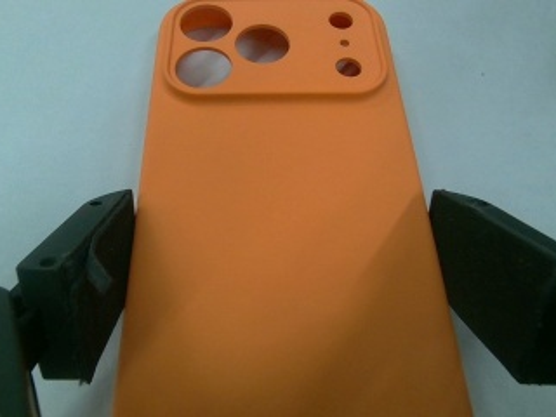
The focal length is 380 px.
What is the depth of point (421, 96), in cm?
12.4
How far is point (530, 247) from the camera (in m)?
0.061
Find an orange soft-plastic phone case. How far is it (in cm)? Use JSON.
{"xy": [289, 320], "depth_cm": 7.6}
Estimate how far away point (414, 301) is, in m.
0.077
